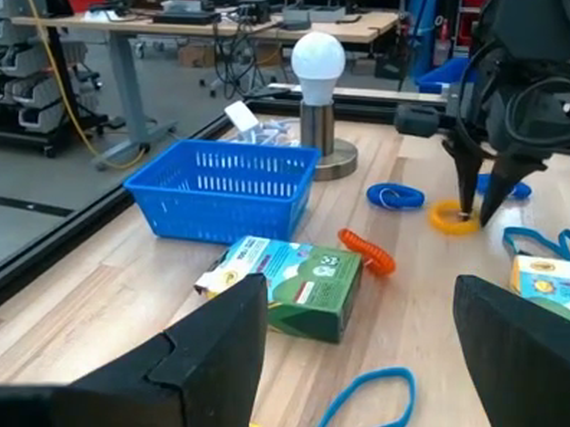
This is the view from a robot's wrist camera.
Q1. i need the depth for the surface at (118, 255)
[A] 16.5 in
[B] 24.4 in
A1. A

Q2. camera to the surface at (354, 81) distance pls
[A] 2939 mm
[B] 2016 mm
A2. A

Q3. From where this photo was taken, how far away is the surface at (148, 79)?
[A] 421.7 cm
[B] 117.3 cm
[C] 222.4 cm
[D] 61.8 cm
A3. A

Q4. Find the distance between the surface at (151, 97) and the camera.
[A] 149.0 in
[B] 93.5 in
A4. A

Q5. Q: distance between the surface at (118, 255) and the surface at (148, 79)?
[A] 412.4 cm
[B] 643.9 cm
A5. A

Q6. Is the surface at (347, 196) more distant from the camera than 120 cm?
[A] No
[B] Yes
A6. A

